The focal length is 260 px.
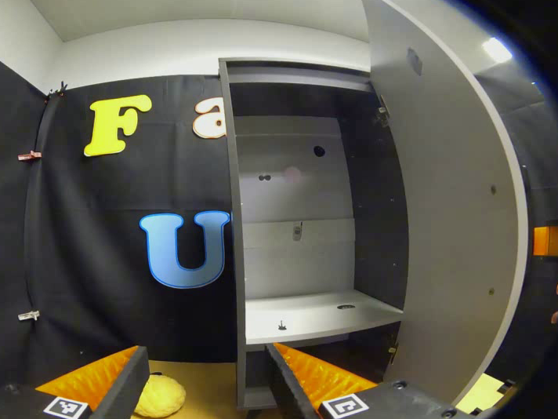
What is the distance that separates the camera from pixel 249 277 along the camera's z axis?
68.1 centimetres

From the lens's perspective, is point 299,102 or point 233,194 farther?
point 299,102

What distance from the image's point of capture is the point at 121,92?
0.84m

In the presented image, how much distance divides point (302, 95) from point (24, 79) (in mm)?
1144

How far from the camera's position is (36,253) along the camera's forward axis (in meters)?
0.59

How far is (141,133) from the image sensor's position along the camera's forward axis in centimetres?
84.0

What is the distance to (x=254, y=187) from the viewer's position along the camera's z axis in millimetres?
721

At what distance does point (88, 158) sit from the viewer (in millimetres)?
749

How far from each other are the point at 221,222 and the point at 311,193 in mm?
340

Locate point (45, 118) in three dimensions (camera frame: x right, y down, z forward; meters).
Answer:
(-0.983, -0.522, 0.689)

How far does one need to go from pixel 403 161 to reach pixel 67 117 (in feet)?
4.04

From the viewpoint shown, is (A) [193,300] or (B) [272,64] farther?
(A) [193,300]

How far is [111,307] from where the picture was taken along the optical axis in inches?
27.21

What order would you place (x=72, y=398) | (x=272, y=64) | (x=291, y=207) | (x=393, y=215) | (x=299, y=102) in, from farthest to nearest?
(x=291, y=207), (x=299, y=102), (x=393, y=215), (x=272, y=64), (x=72, y=398)

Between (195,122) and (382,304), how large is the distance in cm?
96.1

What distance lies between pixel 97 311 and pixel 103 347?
0.620ft

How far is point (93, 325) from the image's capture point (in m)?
0.66

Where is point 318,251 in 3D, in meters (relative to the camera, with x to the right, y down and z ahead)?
(0.123, 0.138, 0.741)

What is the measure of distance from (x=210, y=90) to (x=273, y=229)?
0.76 meters

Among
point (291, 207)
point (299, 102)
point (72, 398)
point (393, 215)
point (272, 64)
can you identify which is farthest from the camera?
point (291, 207)

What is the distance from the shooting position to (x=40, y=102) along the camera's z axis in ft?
2.15

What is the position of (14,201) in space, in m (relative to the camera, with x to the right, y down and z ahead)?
(-0.938, -0.065, 0.528)
